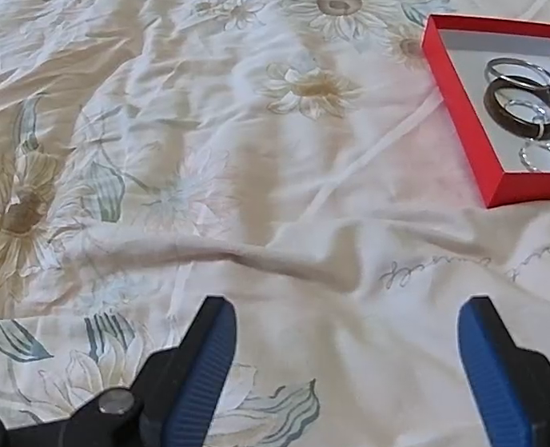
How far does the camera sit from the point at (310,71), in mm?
Approximately 425 mm.
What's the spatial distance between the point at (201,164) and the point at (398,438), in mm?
Approximately 238 mm.
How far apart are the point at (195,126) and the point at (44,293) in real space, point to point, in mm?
Approximately 183 mm.
